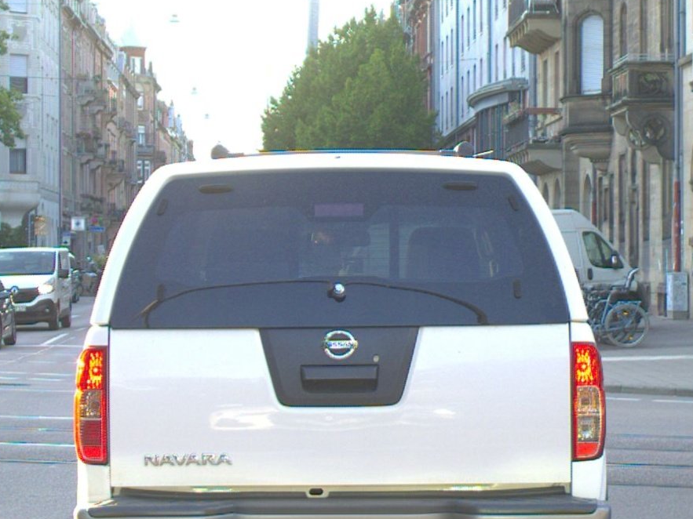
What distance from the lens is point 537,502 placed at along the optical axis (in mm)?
8339

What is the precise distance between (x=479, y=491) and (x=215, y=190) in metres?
1.29

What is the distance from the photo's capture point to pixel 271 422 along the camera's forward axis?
8.41m

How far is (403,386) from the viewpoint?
8369 mm

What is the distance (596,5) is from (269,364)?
6057cm

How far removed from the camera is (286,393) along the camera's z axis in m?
8.38

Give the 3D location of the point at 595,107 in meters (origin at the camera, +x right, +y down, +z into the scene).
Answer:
(6.32, -3.84, 68.36)

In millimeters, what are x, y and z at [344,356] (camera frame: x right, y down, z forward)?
(-8, 301, 8401)

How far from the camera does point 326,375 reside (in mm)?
8384

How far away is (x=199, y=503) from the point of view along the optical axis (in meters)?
8.39

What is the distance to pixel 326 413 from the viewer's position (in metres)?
8.37

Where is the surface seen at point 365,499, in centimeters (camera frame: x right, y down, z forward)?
(6, 74, 834)

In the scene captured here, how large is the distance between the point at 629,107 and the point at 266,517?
5974 cm

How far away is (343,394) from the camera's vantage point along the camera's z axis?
27.4ft

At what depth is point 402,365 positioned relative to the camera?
8373 mm
